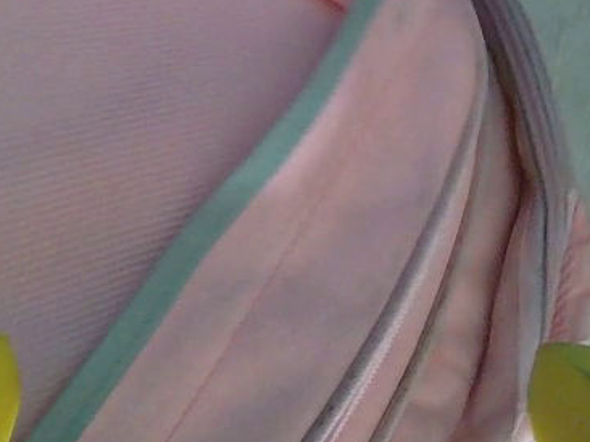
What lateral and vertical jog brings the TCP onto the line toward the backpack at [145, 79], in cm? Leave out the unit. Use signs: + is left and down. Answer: 3.5, -1.1
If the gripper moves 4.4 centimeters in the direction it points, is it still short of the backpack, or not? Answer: Yes
